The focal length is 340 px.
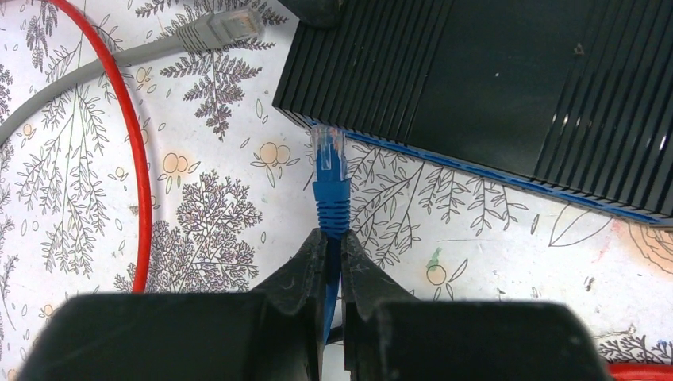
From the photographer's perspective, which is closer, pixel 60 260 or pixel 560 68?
pixel 560 68

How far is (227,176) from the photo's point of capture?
0.172 metres

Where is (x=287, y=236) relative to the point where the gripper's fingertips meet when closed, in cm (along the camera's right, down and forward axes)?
(-2.2, 0.1, 1.4)

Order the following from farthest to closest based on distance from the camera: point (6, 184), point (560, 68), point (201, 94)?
point (6, 184), point (201, 94), point (560, 68)

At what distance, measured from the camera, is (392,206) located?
0.481 feet

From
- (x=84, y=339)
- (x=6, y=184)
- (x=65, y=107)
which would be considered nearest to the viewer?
(x=84, y=339)

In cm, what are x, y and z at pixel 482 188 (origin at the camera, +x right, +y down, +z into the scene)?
(5.7, -0.2, 13.5)

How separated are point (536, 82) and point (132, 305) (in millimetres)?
121

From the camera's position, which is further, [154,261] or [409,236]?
[154,261]

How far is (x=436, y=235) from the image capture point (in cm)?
14.1

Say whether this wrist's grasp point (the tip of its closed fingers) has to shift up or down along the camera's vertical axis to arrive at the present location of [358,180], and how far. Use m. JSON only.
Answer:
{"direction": "up", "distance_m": 0.025}

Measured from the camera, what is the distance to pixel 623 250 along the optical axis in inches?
4.77

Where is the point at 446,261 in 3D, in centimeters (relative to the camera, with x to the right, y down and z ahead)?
(4.5, 2.8, 14.1)

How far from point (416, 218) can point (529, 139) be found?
0.174 ft

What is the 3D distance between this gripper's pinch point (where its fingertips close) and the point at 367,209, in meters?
0.019

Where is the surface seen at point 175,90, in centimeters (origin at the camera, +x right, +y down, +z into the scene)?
(-8.6, -5.5, 18.0)

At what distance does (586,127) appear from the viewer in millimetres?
105

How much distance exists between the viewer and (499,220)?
0.134 metres

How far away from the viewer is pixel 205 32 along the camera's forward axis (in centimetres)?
15.9

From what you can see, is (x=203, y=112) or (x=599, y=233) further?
(x=203, y=112)

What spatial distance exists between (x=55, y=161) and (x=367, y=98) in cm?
20.9

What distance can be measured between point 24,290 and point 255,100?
21.2 cm

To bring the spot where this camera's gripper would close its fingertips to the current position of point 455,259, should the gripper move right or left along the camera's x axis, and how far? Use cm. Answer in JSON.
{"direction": "right", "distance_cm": 5.0}

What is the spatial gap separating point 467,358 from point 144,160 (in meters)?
0.183

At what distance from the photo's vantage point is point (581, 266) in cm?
12.6

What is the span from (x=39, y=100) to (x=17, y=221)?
0.275ft

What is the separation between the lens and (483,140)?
0.112 metres
